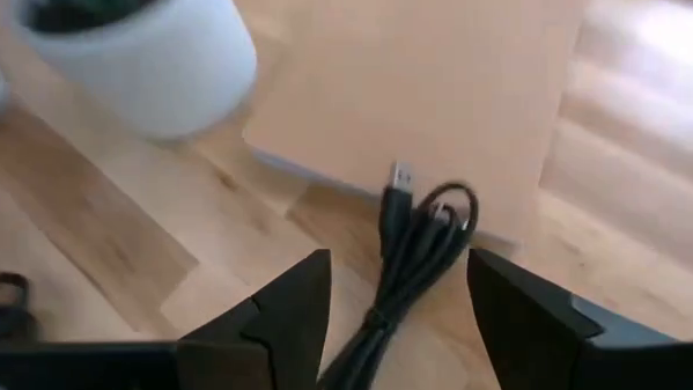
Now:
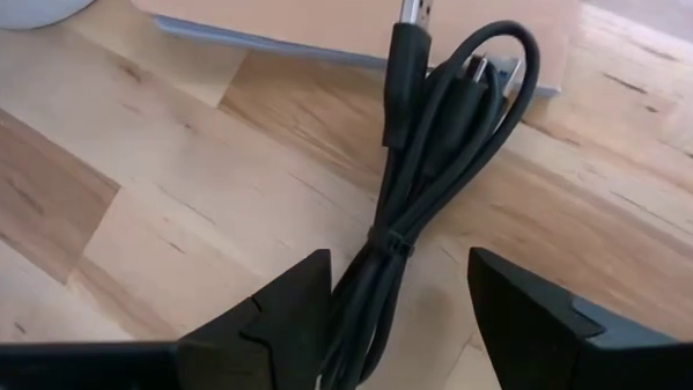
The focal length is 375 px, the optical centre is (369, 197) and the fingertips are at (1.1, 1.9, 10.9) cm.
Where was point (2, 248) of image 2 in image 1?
[96, 296]
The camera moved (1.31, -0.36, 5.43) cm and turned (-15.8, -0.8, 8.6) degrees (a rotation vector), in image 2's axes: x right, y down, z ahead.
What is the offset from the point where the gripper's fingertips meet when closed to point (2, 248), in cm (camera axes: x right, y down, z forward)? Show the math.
Match in image 1: (96, 296)
Lens distortion: small
Corrected for the turn = (96, 296) rotated by (15.8, 0.8, -8.6) degrees = (126, 227)
Parallax in x = 126 - 2 = 124 px
Pixels from centre = 126 - 369 = -243 px
Depth = (focal length * move right - pixels from centre * move ahead) / parallax = (375 * 1.31 - (-243) * 5.43) / 124 = (491.25 - (-1319.49)) / 124 = 1810.74 / 124 = 14.6 cm
Right of the camera ~ -14.5 cm
Down from the camera ~ 2.0 cm
From the fingertips = (right, down, depth) - fingertips = (-14.5, 2.0, 14.6) - (1.1, 1.9, 10.9) = (-15.6, 0.1, 3.7) cm
Is that point where the fingertips would close? no
